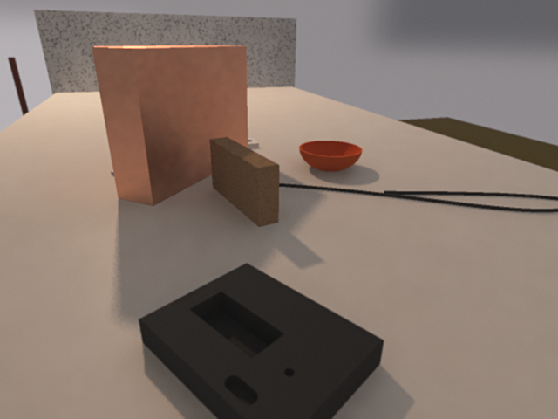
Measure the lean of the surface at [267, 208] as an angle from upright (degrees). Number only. 0
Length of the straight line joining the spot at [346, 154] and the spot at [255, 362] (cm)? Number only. 44.9
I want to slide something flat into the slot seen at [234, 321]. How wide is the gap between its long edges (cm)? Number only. 2.7
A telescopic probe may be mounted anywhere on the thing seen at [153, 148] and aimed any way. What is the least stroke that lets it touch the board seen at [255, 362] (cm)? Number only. 19.3
